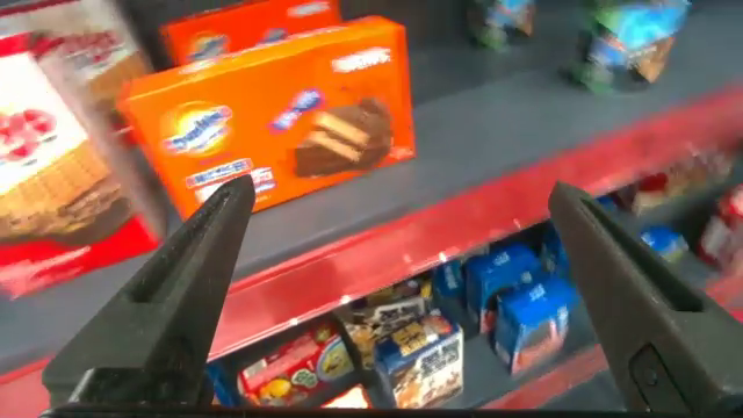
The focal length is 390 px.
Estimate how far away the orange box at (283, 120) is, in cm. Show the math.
True size ~ 16.3 cm
Edges: (147, 157), (409, 87)
Size in pixels = sqrt((409 - 147)**2 + (157 - 87)**2) = 271 px
Distance from the camera = focal length * true size / size in pixels = 390 * 16.3 / 271 = 23.5 cm
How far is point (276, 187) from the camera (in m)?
0.26
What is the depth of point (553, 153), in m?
0.29
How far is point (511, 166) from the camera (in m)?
0.28
